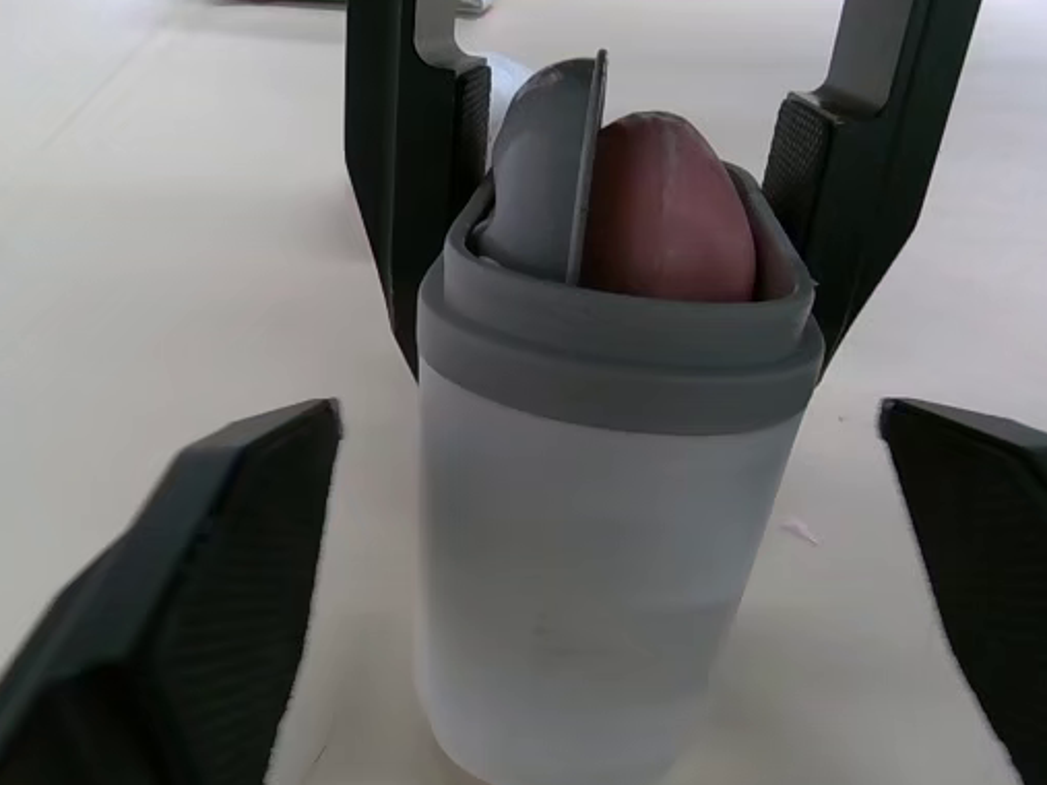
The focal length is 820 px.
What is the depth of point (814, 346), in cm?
8.7
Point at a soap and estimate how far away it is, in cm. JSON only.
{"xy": [665, 207], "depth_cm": 8.4}
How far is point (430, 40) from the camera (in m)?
0.108
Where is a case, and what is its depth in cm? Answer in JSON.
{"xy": [595, 569], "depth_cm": 8.9}
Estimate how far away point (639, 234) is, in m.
0.084
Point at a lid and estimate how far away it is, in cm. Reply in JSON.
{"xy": [548, 168], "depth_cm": 8.3}
